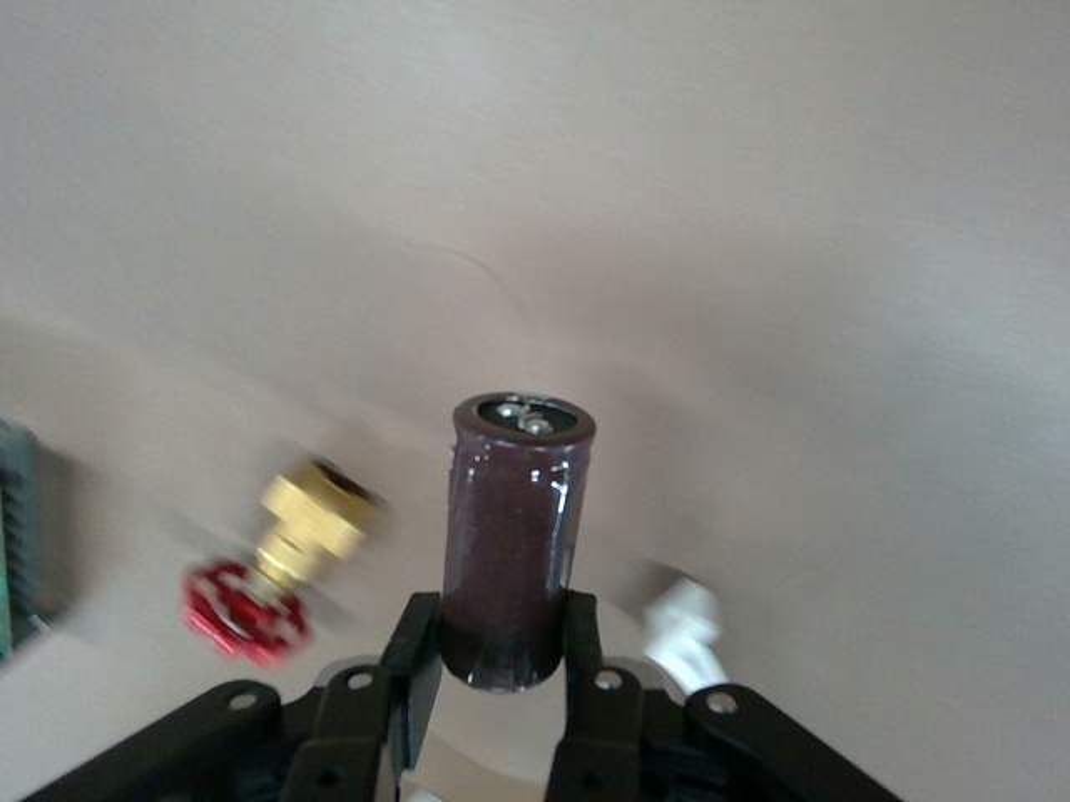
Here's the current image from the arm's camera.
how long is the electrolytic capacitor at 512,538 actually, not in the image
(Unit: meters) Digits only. 0.068
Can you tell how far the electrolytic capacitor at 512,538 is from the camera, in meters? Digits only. 0.135
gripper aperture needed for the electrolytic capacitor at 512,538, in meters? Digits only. 0.028
